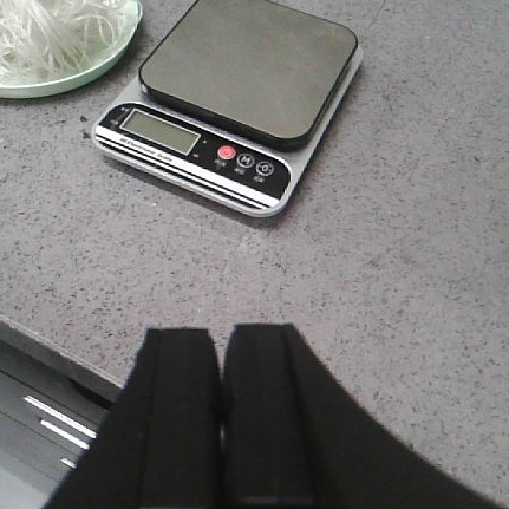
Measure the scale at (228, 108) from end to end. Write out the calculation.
Actual size: about 14.0 cm
Edge pixels: (152, 52), (319, 138)
Size in pixels = sqrt((319 - 152)^2 + (138 - 52)^2) = 188 px
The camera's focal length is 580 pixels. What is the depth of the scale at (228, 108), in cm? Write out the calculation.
Depth = focal length * actual size / size in pixels = 580 * 14.0 / 188 = 43.2 cm
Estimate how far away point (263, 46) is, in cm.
45.1
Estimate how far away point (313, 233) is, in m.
0.393
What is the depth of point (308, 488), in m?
0.073
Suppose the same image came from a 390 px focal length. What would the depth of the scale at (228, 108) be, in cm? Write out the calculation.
Depth = focal length * actual size / size in pixels = 390 * 14.0 / 188 = 29.0 cm
